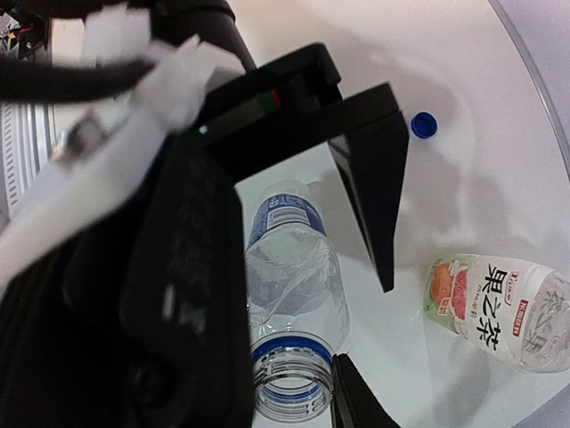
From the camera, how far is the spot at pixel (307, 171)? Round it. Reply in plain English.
The distance from the camera to the spot at pixel (307, 171) is 33 cm.

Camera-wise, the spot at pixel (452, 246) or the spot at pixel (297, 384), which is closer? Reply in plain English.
In the depth comparison of the spot at pixel (452, 246) and the spot at pixel (297, 384), the closer one is the spot at pixel (297, 384).

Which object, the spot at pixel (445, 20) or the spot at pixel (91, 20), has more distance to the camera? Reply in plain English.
Comparing the spot at pixel (91, 20) and the spot at pixel (445, 20), the more distant object is the spot at pixel (445, 20).

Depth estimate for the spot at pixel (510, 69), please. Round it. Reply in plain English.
The camera sees the spot at pixel (510, 69) at a depth of 33 cm.

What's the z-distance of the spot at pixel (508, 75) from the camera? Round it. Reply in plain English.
The z-distance from the camera to the spot at pixel (508, 75) is 33 cm.

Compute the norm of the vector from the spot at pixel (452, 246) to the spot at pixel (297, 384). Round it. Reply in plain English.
The segment joining the spot at pixel (452, 246) and the spot at pixel (297, 384) has a length of 31 cm.

